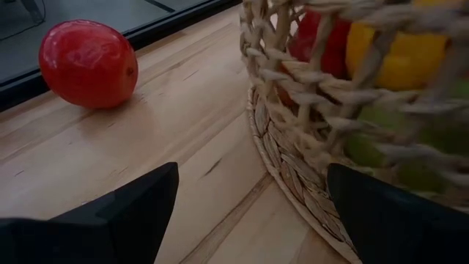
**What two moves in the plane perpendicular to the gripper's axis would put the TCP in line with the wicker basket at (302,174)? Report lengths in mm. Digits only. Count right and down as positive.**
[+43, +41]

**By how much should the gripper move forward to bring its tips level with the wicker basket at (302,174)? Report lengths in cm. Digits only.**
7.3

